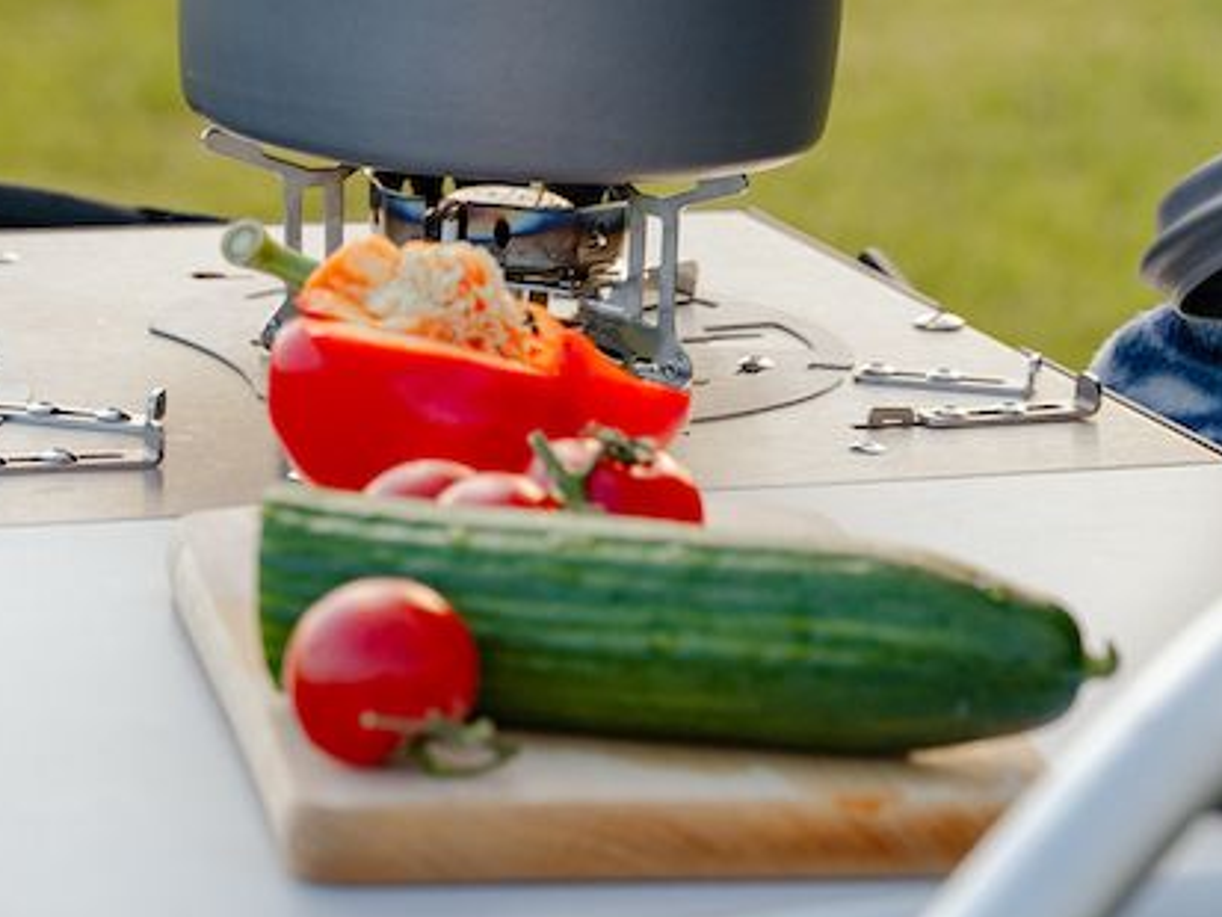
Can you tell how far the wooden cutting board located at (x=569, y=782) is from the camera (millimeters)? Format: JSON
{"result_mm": 1545}

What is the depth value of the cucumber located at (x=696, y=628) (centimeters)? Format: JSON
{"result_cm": 156.3}

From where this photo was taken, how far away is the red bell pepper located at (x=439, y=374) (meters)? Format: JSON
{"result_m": 1.778}

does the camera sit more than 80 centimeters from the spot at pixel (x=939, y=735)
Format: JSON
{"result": true}

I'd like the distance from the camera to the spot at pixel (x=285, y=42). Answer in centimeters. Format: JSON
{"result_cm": 185.1}

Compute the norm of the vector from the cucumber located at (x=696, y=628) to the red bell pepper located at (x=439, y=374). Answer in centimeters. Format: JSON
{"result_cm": 23.3}

